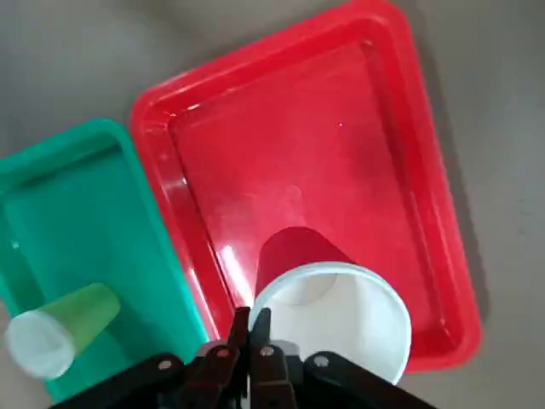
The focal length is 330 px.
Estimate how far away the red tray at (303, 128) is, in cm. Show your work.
Actual size ≈ 25.4 cm
Edges: (172, 239), (444, 173)
Apparent size = √((444 − 172)² + (239 − 173)²) = 280 px
Distance from the camera = focal length × actual size ÷ apparent size = 330 × 25.4 ÷ 280 = 29.9 cm
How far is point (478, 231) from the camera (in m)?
0.294
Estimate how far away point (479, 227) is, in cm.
29.3
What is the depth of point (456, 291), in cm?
28.6
